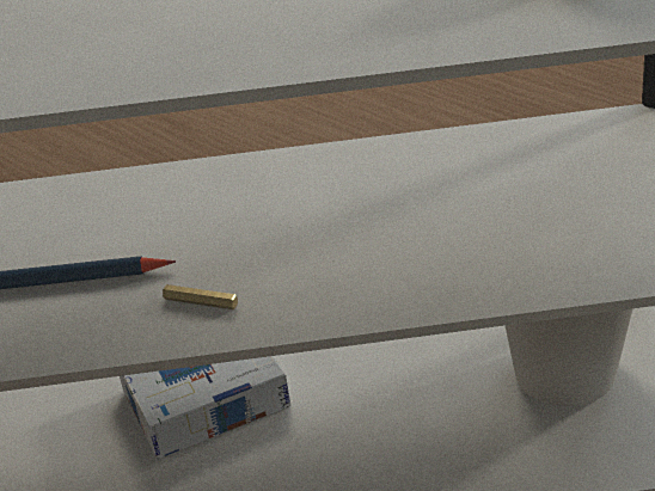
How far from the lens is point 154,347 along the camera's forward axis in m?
0.57

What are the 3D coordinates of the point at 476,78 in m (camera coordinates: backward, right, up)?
(-1.035, 0.128, 0.144)

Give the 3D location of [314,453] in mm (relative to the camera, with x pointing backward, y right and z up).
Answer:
(-687, -7, -119)

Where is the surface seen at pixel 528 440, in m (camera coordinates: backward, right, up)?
(-0.676, 0.114, -0.110)

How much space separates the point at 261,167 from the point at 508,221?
0.15 m

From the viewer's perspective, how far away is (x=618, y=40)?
0.48 meters

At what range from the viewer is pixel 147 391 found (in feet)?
2.31

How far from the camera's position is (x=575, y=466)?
657mm

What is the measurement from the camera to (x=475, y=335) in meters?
0.76

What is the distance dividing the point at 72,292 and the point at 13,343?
4.3 cm

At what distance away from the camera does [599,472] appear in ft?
2.14

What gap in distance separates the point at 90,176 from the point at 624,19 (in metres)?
0.33

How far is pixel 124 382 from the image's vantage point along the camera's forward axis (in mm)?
720

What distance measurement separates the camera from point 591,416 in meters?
0.69

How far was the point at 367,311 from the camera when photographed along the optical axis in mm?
573
